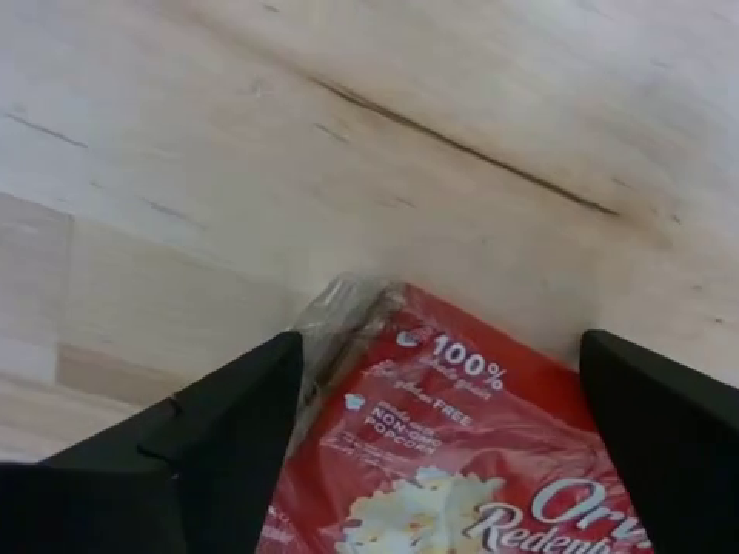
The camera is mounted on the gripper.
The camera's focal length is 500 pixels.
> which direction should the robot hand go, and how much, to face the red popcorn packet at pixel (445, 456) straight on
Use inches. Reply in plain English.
Go 0.1 in left and 0.9 in down.
